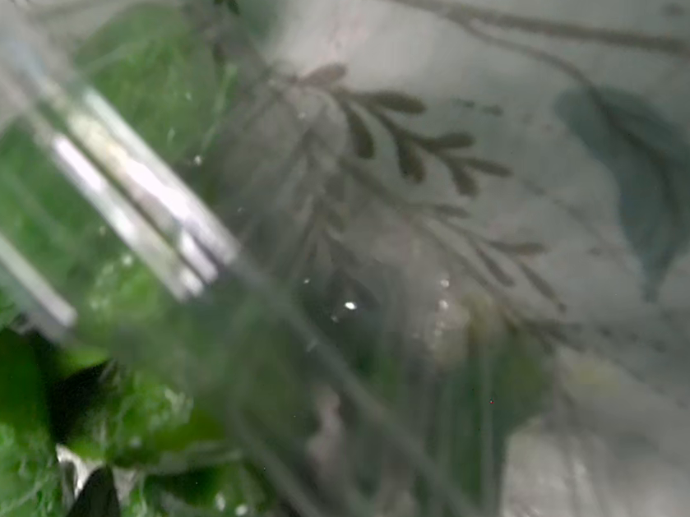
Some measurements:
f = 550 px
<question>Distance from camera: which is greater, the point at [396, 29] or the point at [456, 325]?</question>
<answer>The point at [456, 325].</answer>
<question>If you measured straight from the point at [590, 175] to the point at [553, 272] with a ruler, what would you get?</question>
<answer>Approximately 14 mm.</answer>
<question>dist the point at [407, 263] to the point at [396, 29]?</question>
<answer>Approximately 34 mm.</answer>
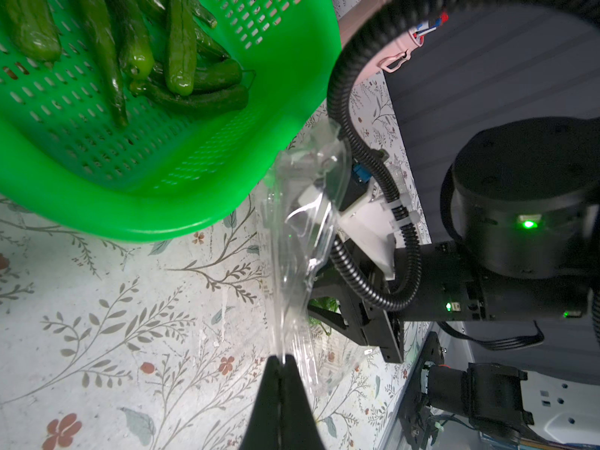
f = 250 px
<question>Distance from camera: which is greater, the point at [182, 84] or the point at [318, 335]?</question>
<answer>The point at [318, 335].</answer>
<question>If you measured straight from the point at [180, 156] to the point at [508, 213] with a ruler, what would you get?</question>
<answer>Approximately 209 mm.</answer>
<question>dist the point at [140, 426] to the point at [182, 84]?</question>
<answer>Approximately 224 mm.</answer>
